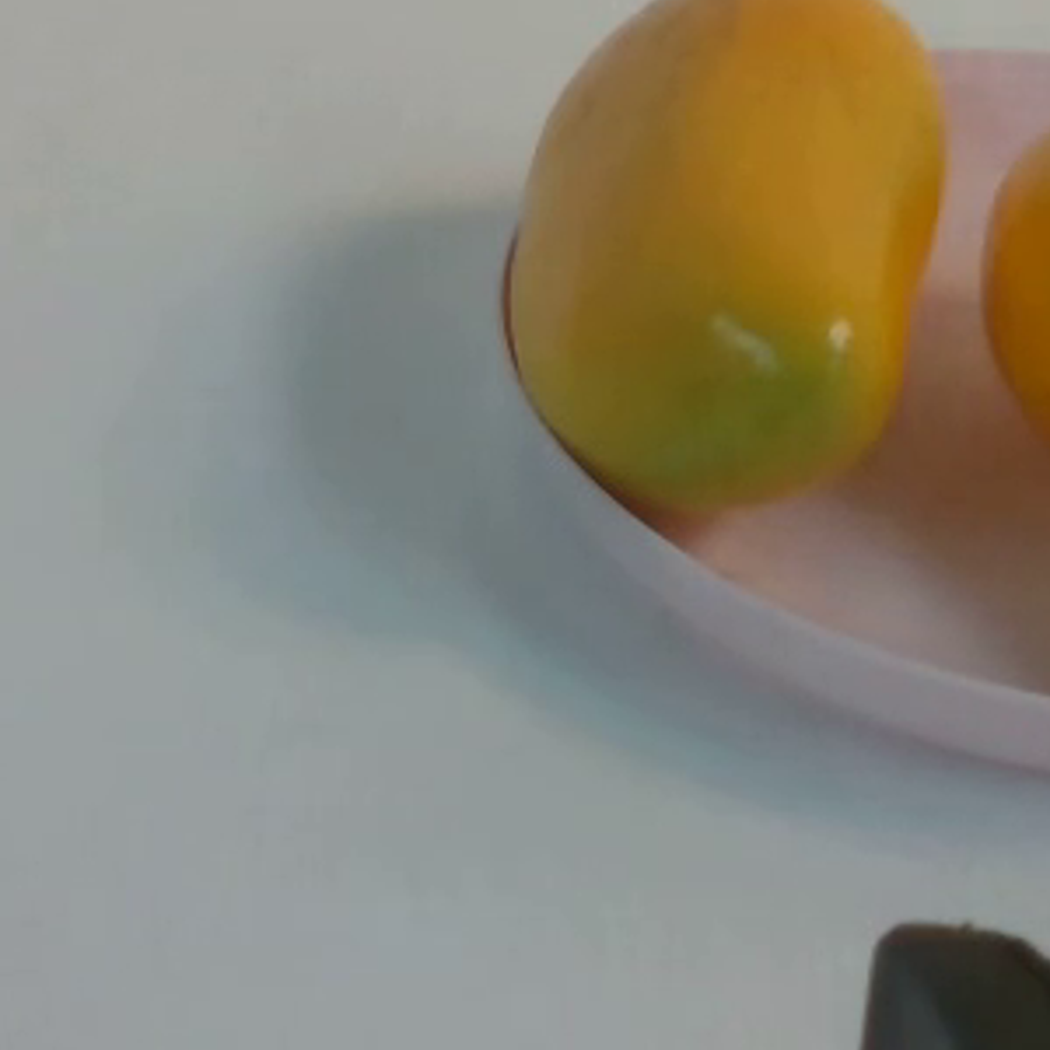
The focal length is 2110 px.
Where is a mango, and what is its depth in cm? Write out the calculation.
Position in the image: (740, 162)
Opposite edges: (525, 189), (917, 280)
Span in the image = sqrt((917 - 525)**2 + (280 - 189)**2) = 402 px
Actual span ~ 5.9 cm
Distance = focal length * actual span / span in the image = 2110 * 5.9 / 402 = 31.0 cm
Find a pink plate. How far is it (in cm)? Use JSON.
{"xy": [950, 593], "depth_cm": 31.8}
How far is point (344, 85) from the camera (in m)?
0.445
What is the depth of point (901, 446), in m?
0.344
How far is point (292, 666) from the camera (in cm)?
31.4
